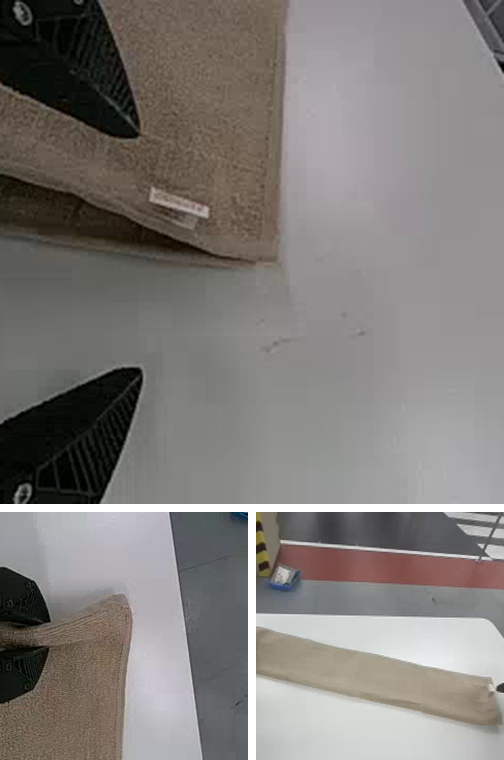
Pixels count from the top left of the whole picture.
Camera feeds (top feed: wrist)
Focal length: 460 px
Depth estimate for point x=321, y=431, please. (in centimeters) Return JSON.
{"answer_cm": 22.2}
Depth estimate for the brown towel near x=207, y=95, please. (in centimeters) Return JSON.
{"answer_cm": 29.0}
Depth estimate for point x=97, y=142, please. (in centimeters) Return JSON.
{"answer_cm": 25.0}
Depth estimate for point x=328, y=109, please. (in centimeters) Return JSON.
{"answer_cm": 32.9}
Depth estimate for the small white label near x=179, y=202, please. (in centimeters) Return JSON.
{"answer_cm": 22.6}
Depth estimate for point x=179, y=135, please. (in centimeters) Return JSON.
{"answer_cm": 27.0}
